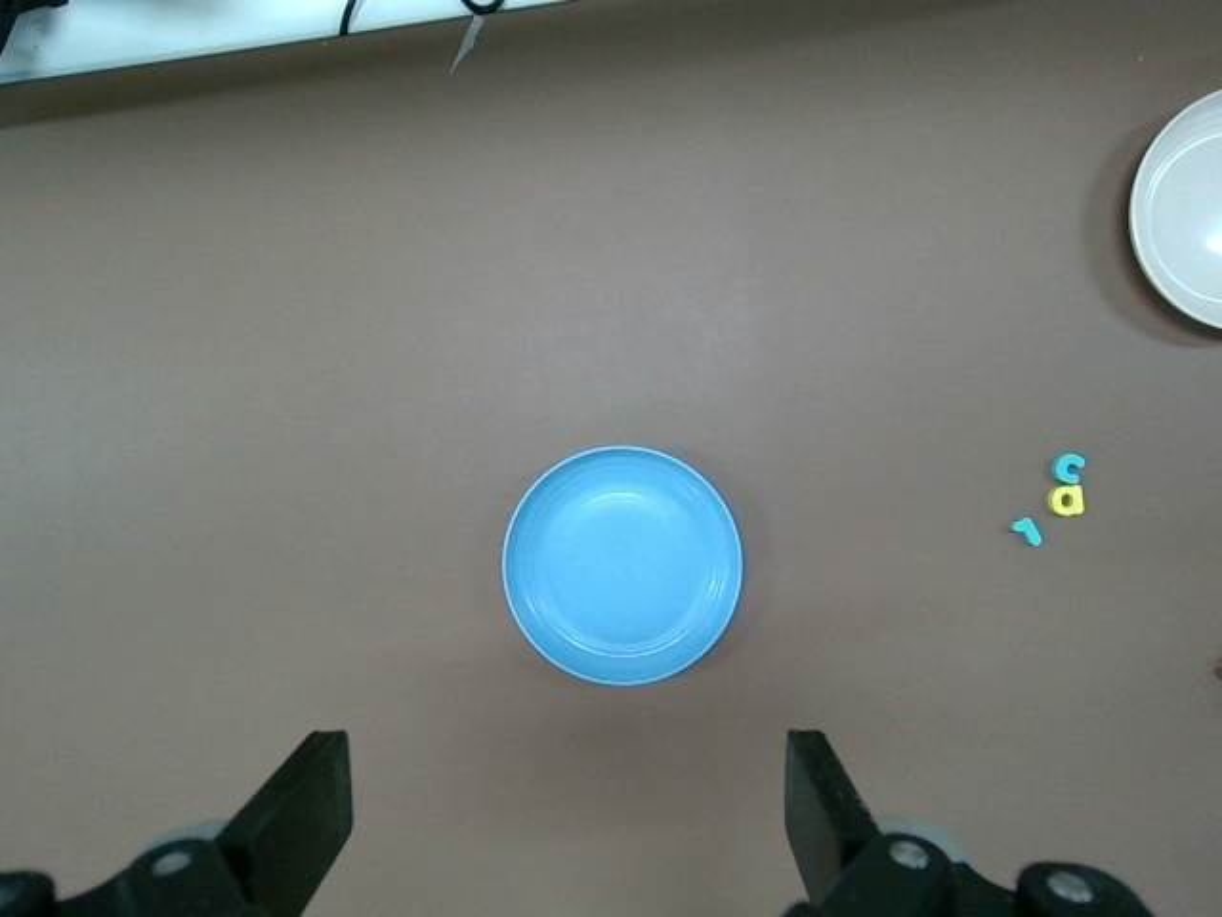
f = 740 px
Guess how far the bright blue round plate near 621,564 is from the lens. Approx. 62.4cm
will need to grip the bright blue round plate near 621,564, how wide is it Approx. 19.6cm
